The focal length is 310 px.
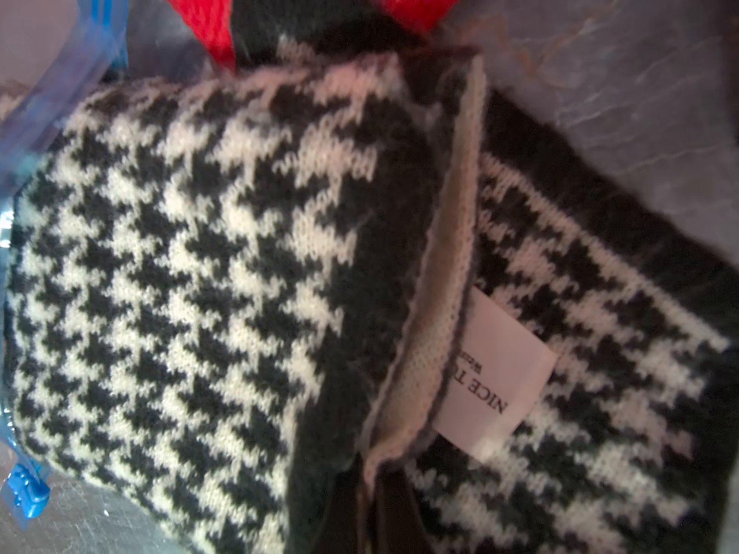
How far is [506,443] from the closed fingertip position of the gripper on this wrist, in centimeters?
4.7

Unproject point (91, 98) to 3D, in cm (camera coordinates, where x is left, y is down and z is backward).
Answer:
(10.7, -6.4, -11.8)

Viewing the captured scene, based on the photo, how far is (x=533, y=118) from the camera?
0.11 m

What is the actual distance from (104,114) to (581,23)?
0.16 m

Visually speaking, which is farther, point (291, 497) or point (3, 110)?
point (3, 110)

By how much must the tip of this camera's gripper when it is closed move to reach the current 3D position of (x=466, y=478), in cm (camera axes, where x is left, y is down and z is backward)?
(-3.2, 1.4, -1.1)

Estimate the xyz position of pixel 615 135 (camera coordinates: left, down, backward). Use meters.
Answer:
(-0.081, -0.043, -0.102)

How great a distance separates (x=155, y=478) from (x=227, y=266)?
8.0 centimetres

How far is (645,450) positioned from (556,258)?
0.06m

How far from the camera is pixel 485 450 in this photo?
107 millimetres

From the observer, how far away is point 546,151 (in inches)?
4.24

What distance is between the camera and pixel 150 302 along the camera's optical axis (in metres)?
0.11

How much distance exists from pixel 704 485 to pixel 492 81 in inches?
5.51

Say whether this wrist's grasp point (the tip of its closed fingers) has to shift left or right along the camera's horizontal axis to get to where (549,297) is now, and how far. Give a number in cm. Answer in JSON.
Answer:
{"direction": "right", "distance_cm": 6.0}

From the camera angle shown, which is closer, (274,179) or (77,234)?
(274,179)

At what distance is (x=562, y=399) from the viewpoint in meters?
0.11

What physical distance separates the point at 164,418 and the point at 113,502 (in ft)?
0.56

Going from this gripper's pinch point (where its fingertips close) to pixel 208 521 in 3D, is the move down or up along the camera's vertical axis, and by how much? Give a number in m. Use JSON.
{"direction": "down", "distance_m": 0.026}

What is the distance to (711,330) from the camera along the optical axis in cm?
9.8

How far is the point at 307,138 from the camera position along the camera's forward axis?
0.259ft

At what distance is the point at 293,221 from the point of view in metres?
0.08

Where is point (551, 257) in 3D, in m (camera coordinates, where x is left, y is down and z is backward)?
(-0.062, -0.006, -0.106)

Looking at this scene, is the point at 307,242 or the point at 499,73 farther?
the point at 499,73

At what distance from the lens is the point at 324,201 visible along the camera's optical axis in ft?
0.26

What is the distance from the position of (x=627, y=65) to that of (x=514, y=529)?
5.77 inches
